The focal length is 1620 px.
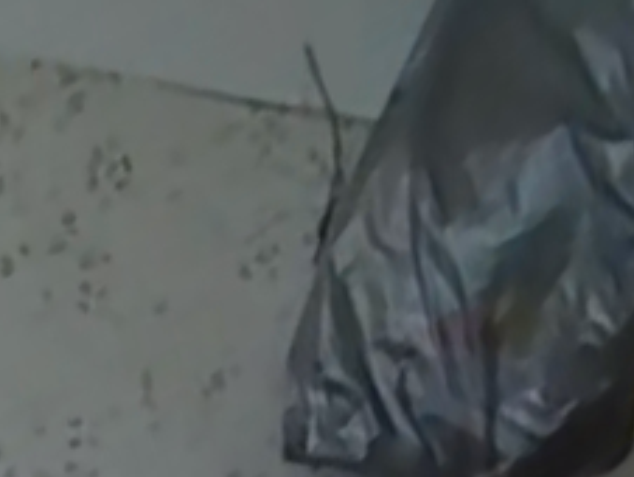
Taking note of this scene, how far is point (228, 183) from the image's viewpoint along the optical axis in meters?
0.975

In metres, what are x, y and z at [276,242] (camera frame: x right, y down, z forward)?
(-0.025, 0.003, 1.002)

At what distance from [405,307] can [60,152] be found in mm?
216

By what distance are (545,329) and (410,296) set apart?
0.078 meters

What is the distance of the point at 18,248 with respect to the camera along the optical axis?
88.8 centimetres

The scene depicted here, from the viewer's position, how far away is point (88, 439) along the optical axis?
91.0 centimetres

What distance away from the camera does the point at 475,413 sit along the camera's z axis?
0.934m

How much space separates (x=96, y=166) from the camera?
921mm

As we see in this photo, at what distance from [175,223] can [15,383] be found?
5.58 inches

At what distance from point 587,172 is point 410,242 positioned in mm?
108

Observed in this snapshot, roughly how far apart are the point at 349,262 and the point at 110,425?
16.9cm

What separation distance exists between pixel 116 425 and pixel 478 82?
0.948 feet

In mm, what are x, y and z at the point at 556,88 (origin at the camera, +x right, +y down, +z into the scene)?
(133, -83, 923)

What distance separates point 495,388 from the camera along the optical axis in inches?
36.65

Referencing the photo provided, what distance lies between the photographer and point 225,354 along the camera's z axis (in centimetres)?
96.7

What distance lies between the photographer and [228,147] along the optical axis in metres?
0.974

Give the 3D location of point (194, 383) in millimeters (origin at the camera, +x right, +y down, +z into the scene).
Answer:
(-72, 85, 956)

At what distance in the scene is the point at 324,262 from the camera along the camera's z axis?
0.974m
